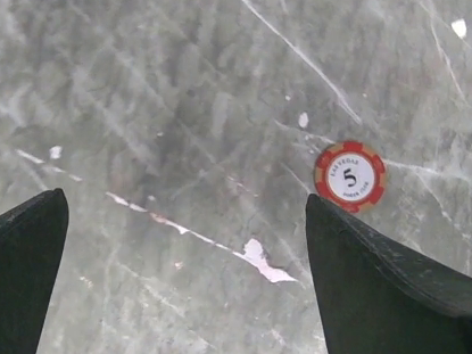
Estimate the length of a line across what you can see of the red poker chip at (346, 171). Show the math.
Actual size ≈ 4.0 cm
Endpoints: (320, 157), (382, 192)
Size in the image = √((382 - 320)² + (192 - 157)²) = 71 px
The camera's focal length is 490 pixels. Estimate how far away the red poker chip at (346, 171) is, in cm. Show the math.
Distance from the camera = focal length · actual size / size in the image = 490 · 4.0 / 71 = 27.6 cm
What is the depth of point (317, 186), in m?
0.28
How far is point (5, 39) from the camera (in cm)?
28.7
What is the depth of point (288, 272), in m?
0.27
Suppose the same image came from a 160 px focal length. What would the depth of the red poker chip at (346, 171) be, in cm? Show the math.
Distance from the camera = focal length · actual size / size in the image = 160 · 4.0 / 71 = 9.0 cm
